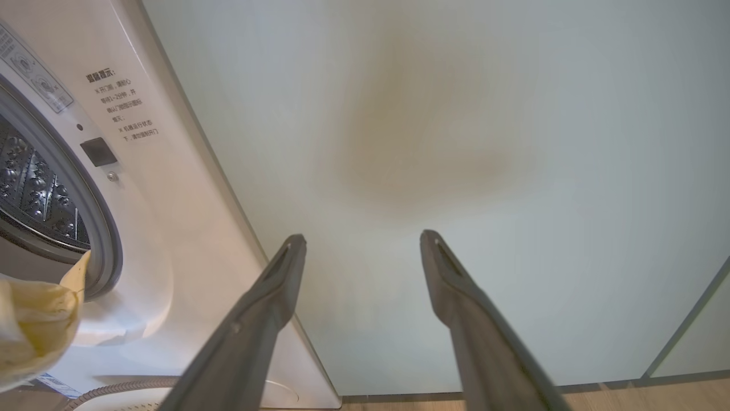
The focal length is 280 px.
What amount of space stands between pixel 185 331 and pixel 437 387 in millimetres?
327

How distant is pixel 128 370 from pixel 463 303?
55.8 cm

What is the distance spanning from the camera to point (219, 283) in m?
0.271

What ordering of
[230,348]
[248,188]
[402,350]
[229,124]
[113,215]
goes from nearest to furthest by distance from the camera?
[230,348]
[229,124]
[248,188]
[113,215]
[402,350]

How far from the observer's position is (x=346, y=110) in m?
0.174

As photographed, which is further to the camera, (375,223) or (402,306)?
(402,306)

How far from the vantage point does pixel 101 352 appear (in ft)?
1.261

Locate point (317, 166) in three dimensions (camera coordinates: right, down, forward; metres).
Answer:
(-0.031, -0.027, 0.196)

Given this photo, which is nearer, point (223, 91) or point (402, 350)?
point (223, 91)

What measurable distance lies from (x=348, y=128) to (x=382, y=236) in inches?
3.65

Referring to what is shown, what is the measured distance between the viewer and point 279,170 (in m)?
0.199

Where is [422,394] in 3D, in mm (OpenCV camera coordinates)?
(97, 308, 447)

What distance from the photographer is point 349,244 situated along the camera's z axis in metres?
0.235

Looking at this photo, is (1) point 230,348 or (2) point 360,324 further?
(2) point 360,324

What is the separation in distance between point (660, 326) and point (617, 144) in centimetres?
25.1

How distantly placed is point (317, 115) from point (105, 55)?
13.1cm

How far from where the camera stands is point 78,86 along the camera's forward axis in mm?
170

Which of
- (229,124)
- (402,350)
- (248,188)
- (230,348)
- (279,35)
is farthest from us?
(402,350)

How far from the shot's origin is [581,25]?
0.469 feet

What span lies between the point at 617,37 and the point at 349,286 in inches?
10.11

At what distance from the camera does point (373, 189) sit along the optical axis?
0.204m

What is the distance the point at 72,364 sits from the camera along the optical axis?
1.387 ft

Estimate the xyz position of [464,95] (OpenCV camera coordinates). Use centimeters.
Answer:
(6.1, -6.6, 16.6)
